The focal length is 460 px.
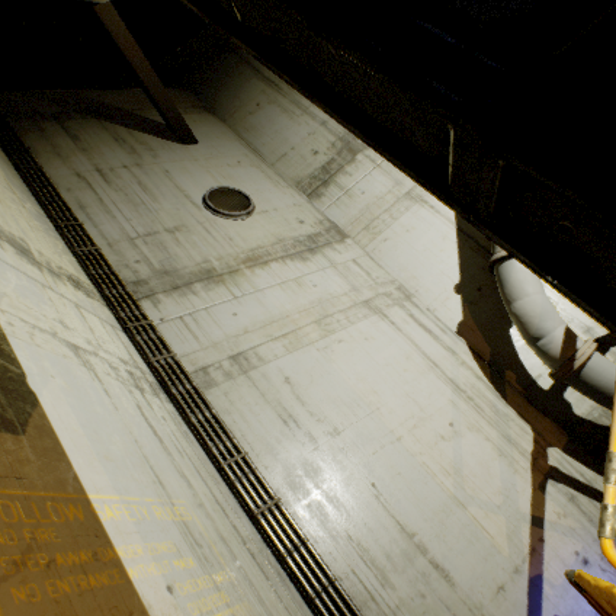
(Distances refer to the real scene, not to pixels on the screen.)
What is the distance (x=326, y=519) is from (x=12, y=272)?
3482 mm

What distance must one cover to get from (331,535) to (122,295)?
3.63 meters

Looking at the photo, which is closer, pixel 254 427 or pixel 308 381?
pixel 254 427

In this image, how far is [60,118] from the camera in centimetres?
837

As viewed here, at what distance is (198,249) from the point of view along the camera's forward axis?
6769 mm

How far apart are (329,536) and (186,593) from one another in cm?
204

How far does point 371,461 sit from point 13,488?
11.8 ft

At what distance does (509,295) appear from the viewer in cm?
566

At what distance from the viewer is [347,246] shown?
25.4 ft

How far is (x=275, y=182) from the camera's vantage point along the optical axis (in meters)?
8.62

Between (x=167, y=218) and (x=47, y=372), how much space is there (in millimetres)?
4375

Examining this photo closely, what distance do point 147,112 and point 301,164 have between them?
10.4 feet

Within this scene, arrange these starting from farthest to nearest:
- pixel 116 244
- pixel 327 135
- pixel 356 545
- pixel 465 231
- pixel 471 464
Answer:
pixel 327 135, pixel 465 231, pixel 116 244, pixel 471 464, pixel 356 545

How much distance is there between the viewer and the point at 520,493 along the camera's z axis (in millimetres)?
5064

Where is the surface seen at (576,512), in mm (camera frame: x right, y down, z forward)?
(3066, 2333, 5046)

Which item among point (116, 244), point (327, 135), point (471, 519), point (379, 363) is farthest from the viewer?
point (327, 135)

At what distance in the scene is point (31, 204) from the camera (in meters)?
6.25

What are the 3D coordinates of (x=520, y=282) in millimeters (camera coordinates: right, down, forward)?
(2622, -306, 5586)

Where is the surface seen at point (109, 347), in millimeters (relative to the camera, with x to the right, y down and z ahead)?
(-1879, 390, 4536)

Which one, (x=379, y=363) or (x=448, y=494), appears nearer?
(x=448, y=494)

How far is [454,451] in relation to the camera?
527cm

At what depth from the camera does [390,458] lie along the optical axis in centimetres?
501

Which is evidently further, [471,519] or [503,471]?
[503,471]
